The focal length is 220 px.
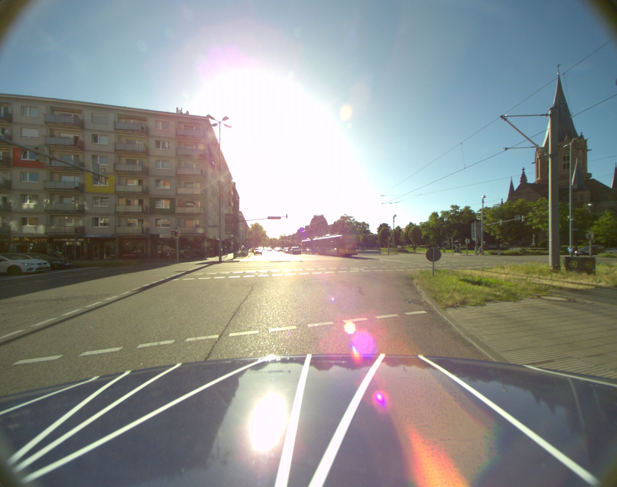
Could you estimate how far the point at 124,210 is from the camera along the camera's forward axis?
95.4 ft

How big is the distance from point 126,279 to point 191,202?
77.4 feet

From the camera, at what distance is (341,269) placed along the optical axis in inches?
534

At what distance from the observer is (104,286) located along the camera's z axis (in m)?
9.72

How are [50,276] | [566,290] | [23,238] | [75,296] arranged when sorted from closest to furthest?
[566,290], [75,296], [50,276], [23,238]

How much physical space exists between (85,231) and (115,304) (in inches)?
1285

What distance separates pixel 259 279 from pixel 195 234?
24.7 meters

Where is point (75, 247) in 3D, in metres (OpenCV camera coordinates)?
(-31.11, 0.20, 28.74)

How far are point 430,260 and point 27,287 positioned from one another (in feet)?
58.9

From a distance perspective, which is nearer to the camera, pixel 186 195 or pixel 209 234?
pixel 186 195

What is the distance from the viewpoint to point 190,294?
7.68 m

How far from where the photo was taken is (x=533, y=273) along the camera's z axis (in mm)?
9630

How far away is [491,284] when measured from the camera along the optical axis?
761 cm

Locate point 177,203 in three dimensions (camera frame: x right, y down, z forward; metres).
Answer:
(-19.04, -6.05, 31.20)

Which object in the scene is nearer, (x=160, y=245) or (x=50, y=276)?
(x=50, y=276)

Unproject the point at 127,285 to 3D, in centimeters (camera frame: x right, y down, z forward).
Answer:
(-829, 179, 986)

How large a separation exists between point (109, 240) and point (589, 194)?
5200 inches

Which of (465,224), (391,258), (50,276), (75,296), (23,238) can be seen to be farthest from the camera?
(465,224)

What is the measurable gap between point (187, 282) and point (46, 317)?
4.76 meters

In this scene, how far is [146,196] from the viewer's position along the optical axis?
99.7 feet

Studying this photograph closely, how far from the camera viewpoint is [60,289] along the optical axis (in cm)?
931

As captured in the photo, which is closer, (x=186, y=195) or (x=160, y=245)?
(x=186, y=195)

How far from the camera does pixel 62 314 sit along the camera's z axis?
18.8 feet
